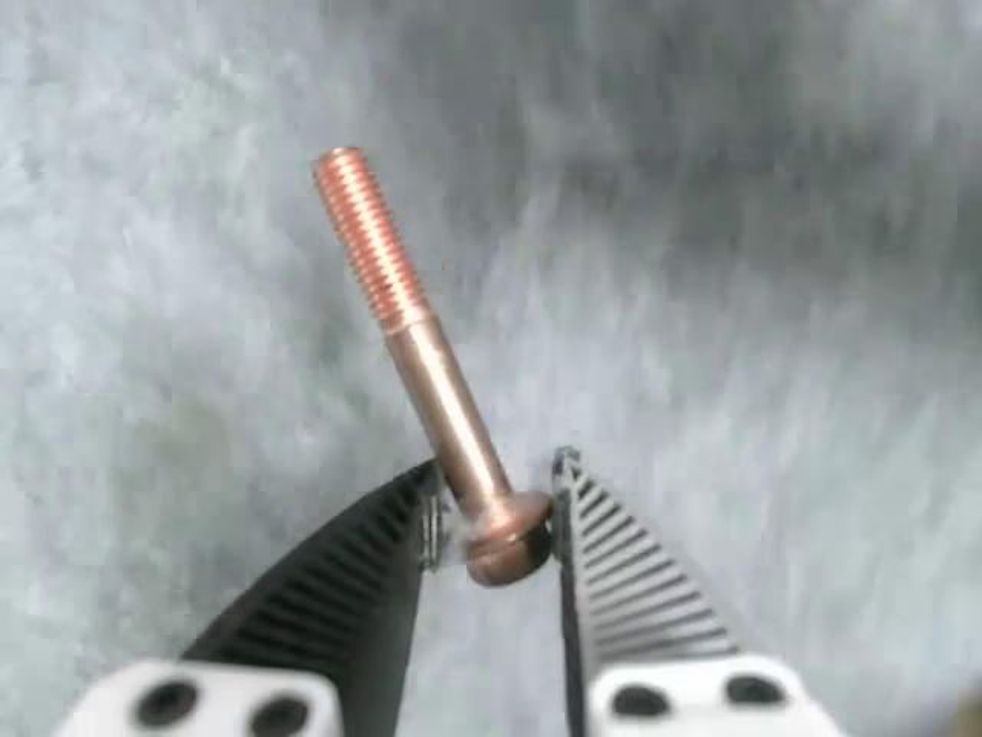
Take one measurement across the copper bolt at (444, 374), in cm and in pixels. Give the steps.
Physical span ≈ 7.9 cm
Edges: (356, 149), (524, 575)
Span in pixels = √((524 − 356)² + (575 − 149)²) = 458 px
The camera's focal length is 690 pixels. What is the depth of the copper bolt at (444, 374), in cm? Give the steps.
Distance = focal length × physical span / span in pixels = 690 × 7.9 / 458 = 11.9 cm
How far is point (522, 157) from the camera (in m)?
0.16
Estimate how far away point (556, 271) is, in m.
0.17
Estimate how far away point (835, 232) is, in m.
0.16
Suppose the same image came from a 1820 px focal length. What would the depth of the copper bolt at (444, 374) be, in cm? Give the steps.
Distance = focal length × physical span / span in pixels = 1820 × 7.9 / 458 = 31.4 cm
